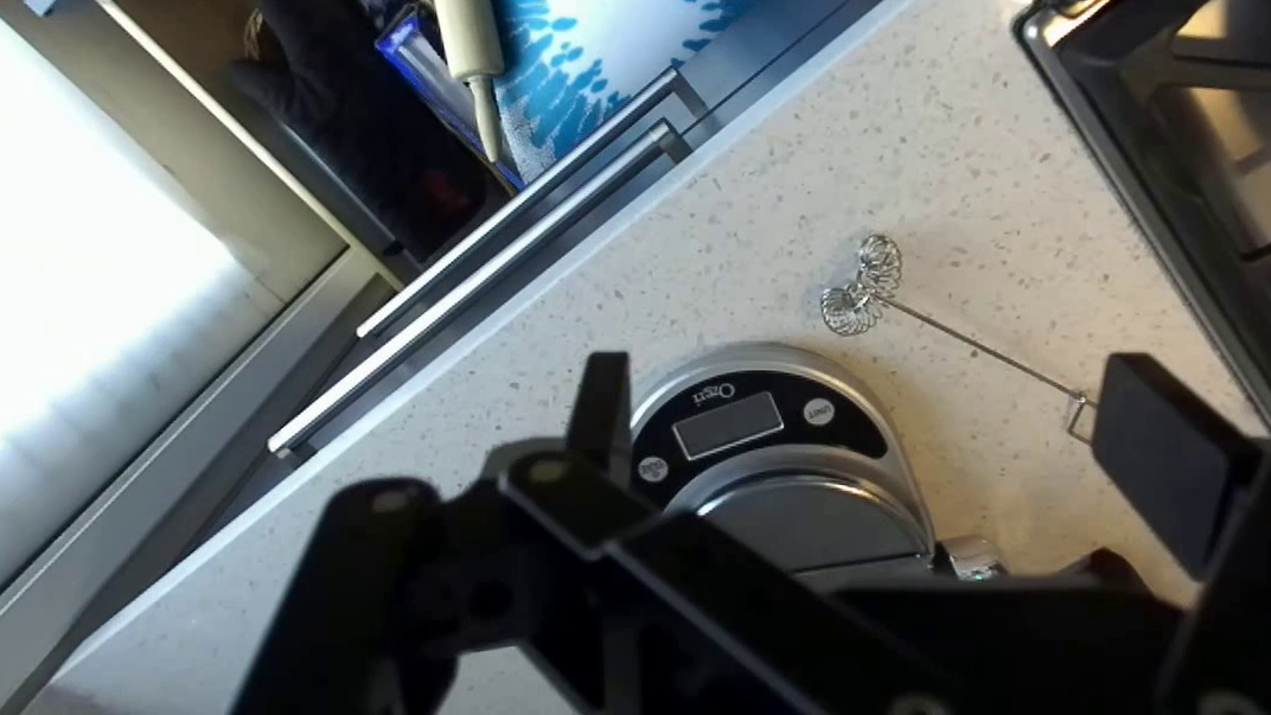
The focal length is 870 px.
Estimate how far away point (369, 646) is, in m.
0.085
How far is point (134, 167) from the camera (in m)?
0.957
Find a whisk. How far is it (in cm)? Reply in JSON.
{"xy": [855, 304], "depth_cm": 42.1}
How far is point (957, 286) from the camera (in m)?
0.426
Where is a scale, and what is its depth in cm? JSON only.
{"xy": [765, 444], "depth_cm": 43.9}
